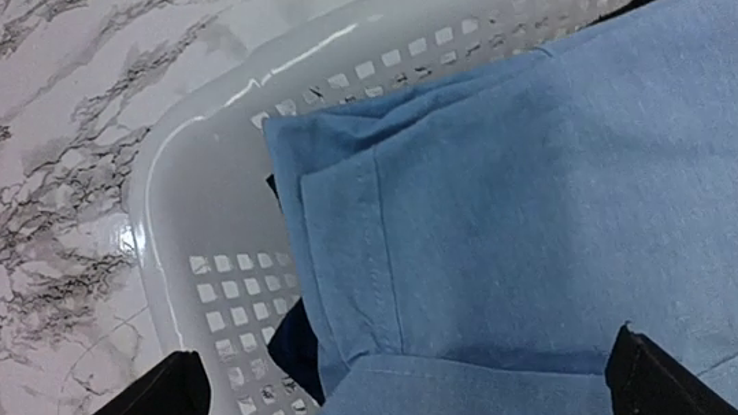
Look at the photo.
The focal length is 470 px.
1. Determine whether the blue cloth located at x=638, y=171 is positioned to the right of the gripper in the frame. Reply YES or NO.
YES
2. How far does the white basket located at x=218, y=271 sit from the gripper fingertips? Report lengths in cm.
9.2cm
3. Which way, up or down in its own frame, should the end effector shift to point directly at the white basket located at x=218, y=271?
down
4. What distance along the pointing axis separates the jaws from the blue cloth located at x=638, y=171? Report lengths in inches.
2.3in
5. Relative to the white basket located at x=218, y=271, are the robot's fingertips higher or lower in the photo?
lower
